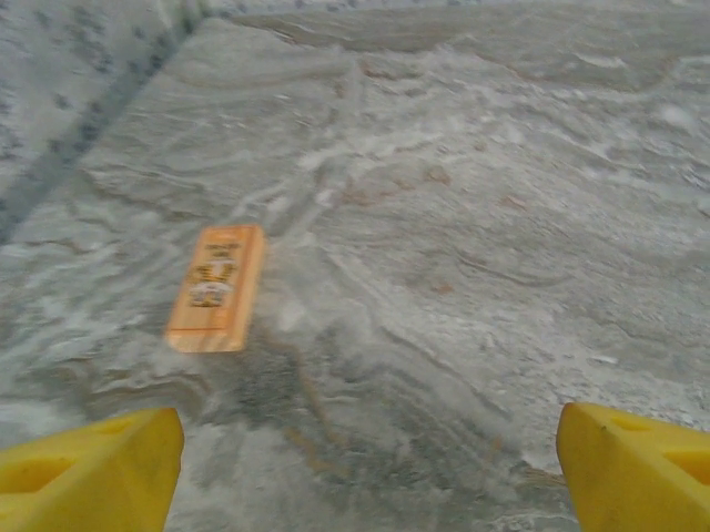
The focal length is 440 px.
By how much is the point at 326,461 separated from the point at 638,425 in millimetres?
102

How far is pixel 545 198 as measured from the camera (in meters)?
0.21

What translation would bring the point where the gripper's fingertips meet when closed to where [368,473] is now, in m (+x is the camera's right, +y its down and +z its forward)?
(0.002, 0.035, 0.053)

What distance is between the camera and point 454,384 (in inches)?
6.35

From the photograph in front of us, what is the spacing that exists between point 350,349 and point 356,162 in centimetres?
12.0

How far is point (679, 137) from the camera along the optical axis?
9.08 inches

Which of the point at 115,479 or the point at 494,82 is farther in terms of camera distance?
the point at 494,82

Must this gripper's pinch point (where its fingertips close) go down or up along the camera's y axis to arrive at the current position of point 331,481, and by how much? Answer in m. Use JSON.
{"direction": "down", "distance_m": 0.037}

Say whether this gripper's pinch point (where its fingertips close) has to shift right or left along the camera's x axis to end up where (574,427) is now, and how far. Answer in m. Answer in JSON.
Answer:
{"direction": "right", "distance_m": 0.042}

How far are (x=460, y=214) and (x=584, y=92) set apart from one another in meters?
0.13

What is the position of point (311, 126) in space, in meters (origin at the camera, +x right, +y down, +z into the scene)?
(-0.032, -0.090, 0.279)

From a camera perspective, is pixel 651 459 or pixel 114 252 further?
pixel 114 252

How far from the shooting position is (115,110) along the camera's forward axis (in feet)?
1.25

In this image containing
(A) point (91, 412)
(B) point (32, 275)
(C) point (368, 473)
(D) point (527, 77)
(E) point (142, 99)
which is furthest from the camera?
(E) point (142, 99)

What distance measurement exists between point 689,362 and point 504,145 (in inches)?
5.55

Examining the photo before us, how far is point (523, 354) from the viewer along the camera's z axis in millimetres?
165

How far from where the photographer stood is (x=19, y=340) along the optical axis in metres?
0.20

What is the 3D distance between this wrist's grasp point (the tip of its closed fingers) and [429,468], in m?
0.07

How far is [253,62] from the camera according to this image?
348 millimetres

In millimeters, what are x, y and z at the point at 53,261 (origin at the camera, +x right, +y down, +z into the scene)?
(-164, -3, 230)

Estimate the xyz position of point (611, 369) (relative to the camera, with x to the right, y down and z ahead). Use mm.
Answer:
(92, 38, 157)

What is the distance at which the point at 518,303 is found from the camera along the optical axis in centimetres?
17.9

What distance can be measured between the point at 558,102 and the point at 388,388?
0.685ft

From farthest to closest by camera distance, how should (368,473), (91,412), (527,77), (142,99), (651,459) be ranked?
(142,99) > (527,77) > (91,412) > (368,473) > (651,459)

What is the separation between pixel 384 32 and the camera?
0.35m

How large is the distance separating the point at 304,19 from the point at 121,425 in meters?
0.40

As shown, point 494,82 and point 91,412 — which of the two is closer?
point 91,412
